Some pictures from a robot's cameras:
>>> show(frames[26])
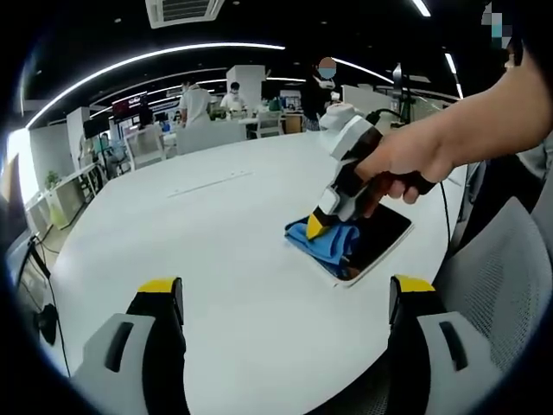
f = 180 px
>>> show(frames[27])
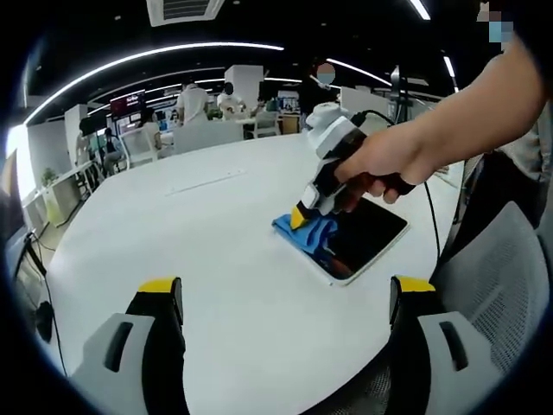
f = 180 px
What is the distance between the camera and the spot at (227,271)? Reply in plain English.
The distance between the lens and the spot at (227,271) is 10.6 inches.
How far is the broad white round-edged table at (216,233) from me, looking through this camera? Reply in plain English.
The camera is separated from the broad white round-edged table at (216,233) by 13.9 inches.
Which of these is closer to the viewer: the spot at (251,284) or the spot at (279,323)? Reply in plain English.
Looking at the spot at (251,284) and the spot at (279,323), what sits nearer the lens is the spot at (279,323).
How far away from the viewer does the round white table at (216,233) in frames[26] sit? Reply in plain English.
The estimated depth of the round white table at (216,233) in frames[26] from the camera is 14.1 inches.
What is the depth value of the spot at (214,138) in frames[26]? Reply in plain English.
The estimated depth of the spot at (214,138) in frames[26] from the camera is 42.6 inches.
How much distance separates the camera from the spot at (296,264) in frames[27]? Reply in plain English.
The spot at (296,264) in frames[27] appears at a camera distance of 11.1 inches.
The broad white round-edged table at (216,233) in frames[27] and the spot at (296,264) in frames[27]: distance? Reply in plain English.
The spot at (296,264) in frames[27] lies at a distance from the broad white round-edged table at (216,233) in frames[27] of about 7.0 inches.
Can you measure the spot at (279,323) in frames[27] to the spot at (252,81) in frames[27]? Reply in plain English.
Measured in 3D, the distance from the spot at (279,323) in frames[27] to the spot at (252,81) in frames[27] is 228.2 inches.
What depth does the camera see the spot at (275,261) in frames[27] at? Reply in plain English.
The spot at (275,261) in frames[27] sits 11.3 inches from the camera.
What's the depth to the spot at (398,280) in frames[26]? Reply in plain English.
From the lens, the spot at (398,280) in frames[26] is about 3.6 inches away.
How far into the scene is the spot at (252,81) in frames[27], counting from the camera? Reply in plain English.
The distance from the camera to the spot at (252,81) in frames[27] is 172.4 inches.
